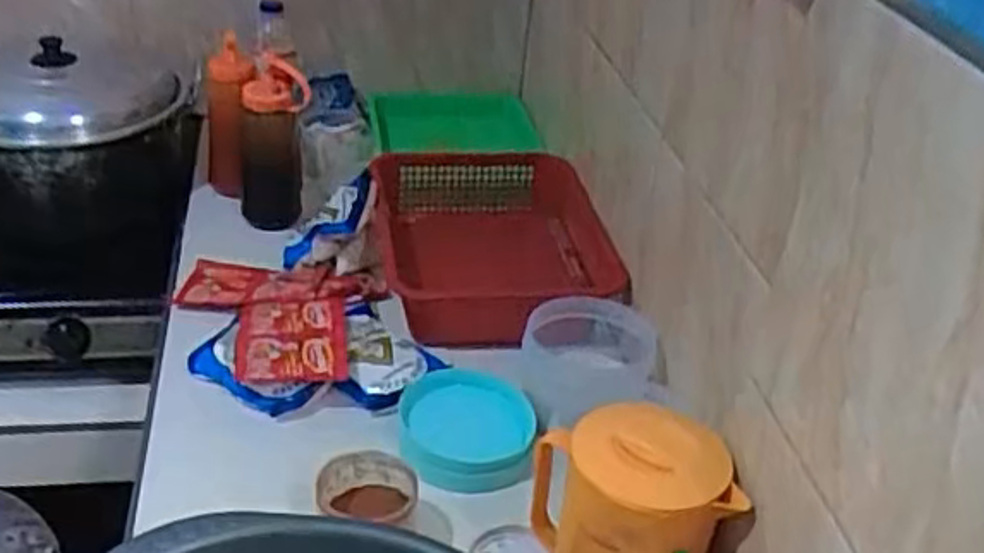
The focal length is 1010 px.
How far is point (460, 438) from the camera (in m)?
0.96
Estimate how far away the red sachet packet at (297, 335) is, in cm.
106.9
